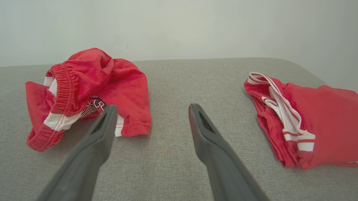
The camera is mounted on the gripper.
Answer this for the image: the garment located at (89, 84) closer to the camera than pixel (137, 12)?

yes

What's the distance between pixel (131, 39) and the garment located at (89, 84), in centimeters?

45.0 cm

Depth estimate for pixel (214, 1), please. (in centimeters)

56.1 cm

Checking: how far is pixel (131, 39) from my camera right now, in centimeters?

61.1 cm

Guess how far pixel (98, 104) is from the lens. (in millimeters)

224 mm

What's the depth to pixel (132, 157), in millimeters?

221 mm

